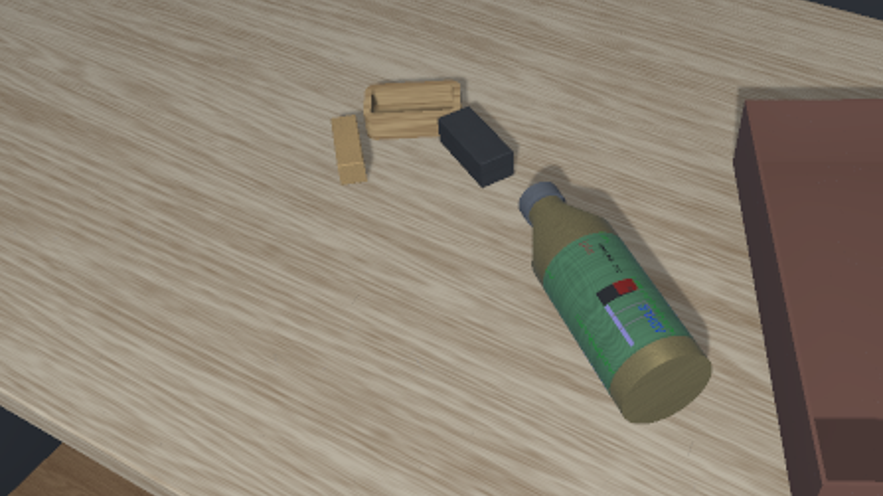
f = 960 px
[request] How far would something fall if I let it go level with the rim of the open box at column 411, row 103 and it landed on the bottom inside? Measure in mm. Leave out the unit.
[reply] 15
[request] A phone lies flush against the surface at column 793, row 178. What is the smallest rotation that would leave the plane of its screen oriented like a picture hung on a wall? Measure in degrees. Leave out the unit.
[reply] 90
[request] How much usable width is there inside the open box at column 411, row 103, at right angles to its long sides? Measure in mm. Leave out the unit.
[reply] 32
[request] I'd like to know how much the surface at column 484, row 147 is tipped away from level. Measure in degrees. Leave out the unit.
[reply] 0
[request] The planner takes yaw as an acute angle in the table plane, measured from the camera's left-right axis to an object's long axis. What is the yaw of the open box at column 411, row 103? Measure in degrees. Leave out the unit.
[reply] 0
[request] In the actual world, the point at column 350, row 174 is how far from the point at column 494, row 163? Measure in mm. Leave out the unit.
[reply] 108
